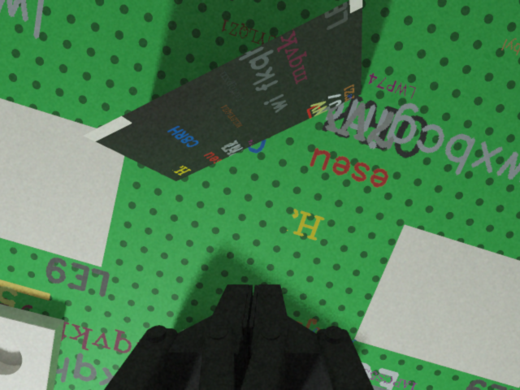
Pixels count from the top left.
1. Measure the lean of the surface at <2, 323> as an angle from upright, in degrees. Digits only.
90
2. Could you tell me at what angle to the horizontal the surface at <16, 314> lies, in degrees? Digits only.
90
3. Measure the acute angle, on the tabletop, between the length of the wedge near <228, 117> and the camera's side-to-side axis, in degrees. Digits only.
26
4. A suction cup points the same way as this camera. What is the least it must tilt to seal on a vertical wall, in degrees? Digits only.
75
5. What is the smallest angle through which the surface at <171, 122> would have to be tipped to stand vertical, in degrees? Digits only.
29
